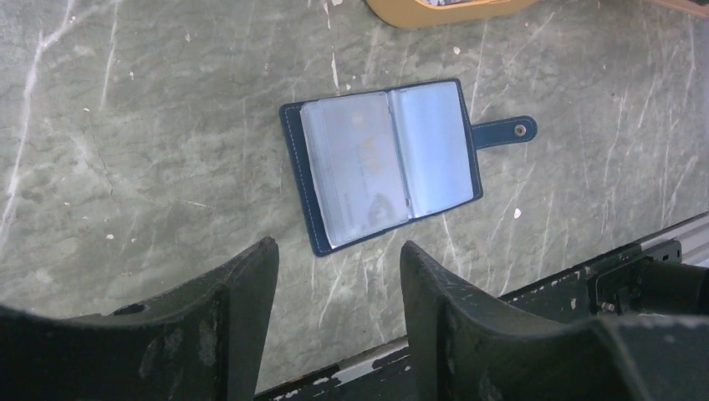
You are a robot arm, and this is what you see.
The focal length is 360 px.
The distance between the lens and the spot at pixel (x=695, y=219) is 517 mm.
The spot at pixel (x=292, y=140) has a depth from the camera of 231 mm.
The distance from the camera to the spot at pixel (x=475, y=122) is 315 mm.
